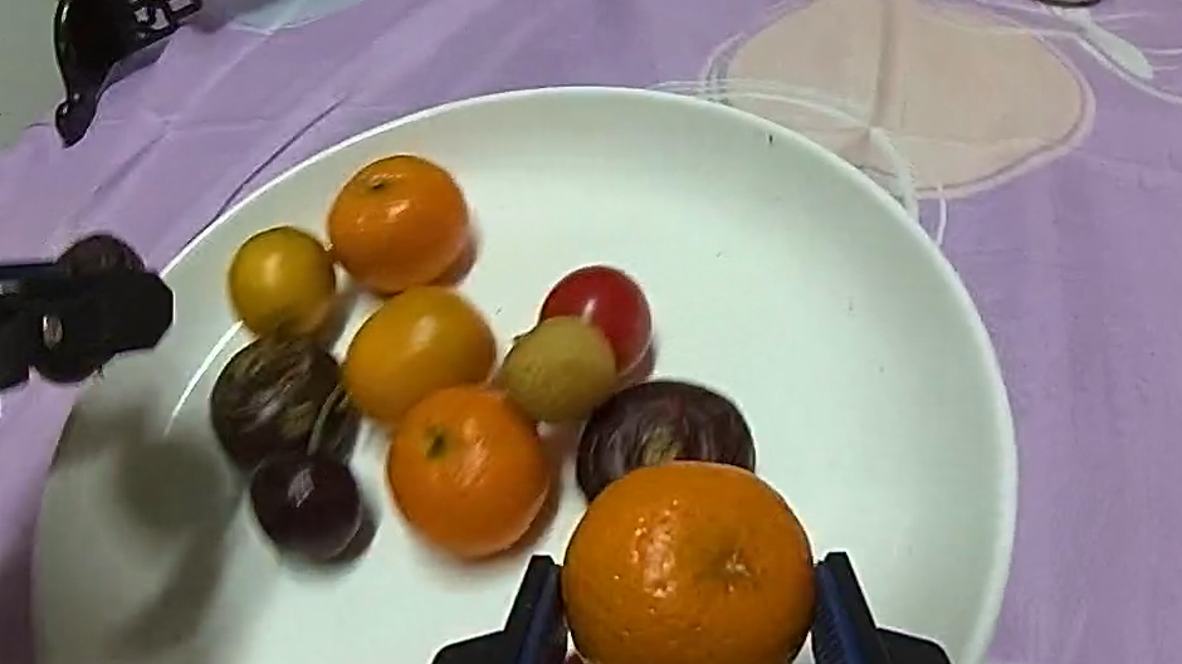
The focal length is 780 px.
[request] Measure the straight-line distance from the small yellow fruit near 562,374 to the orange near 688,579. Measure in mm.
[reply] About 71 millimeters
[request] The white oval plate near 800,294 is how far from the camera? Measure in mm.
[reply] About 211 millimeters
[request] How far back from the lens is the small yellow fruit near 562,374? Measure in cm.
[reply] About 16 centimeters
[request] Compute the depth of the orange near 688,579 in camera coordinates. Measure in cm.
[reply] About 11 centimeters
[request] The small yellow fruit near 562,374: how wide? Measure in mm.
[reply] About 24 millimeters
